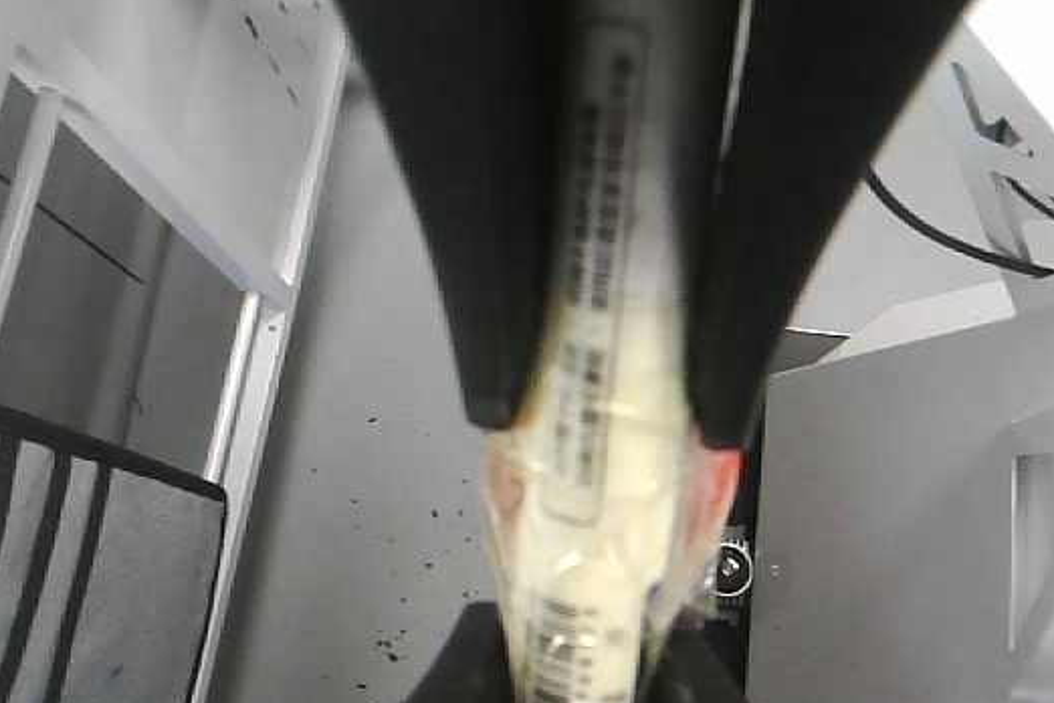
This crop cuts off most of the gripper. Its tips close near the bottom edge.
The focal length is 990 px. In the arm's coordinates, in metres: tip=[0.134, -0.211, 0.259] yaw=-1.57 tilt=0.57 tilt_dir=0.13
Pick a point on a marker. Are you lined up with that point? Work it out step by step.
Marker: at (586, 538)
Going straight down, the gripper lands at: (573, 679)
Gap right in the image ≈ 0.002 m
Gap up in the image ≈ 0.015 m
Image right, in the arm's axes = (cos(yaw), sin(yaw)) = (cos(-1.57), sin(-1.57)) = (0.001, -1.000)
Image up, in the arm's axes = (-sin(yaw), cos(yaw)) = (1.000, 0.001)
Move = gap right × image right + gap up × image up = 0.002 × (0.001, -1.000) + 0.015 × (1.000, 0.001) = (0.015, -0.002) m
New position = tip + move = (0.134, -0.211) + (0.015, -0.002) = (0.149, -0.213) m
Length of the move = √(0.015² + (-0.002)²) = 0.015 m
Lined up (within 0.02 m)? 0.015 < 0.02, so yes
